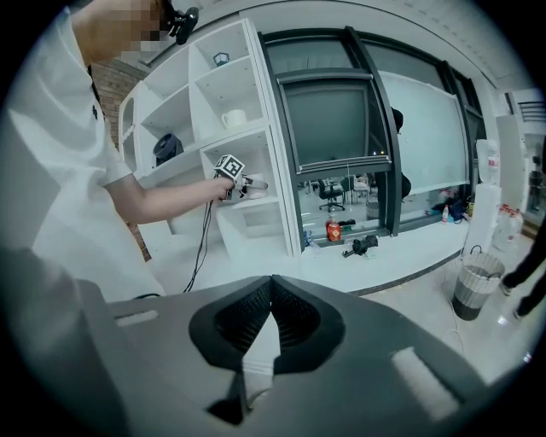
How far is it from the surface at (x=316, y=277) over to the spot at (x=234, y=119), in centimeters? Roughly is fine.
roughly 102 centimetres
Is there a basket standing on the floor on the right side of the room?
Yes, a light-coloured basket with a dark lower part stands on the floor there.
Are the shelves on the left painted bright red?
No, the shelves are white.
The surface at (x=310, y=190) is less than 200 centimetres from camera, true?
yes
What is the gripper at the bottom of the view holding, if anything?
Nothing, as far as can be seen
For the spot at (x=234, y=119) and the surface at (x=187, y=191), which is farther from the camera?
the spot at (x=234, y=119)
